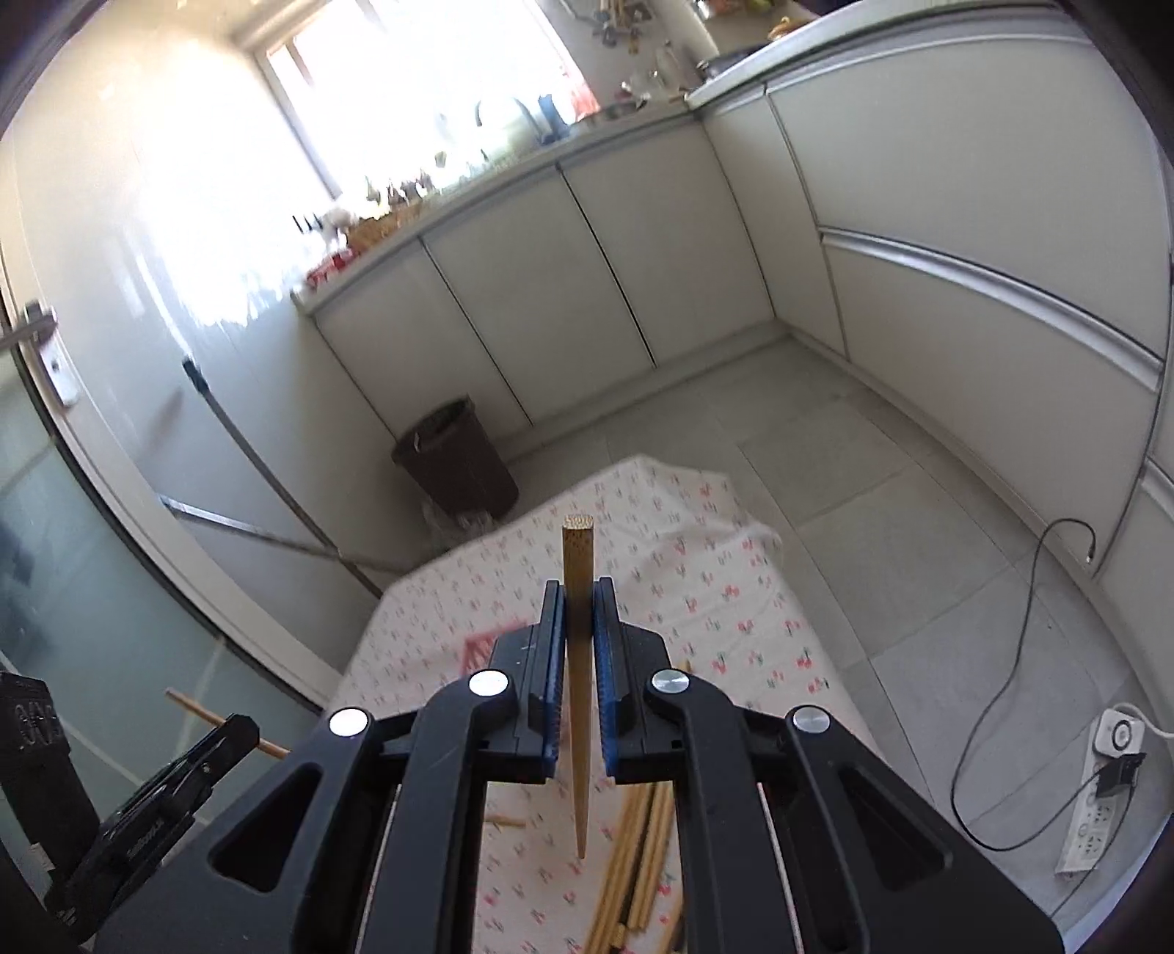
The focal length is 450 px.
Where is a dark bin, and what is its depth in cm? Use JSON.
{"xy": [450, 455], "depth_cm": 106.6}
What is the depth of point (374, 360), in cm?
118.3
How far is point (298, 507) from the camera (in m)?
0.728
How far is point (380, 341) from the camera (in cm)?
115.2
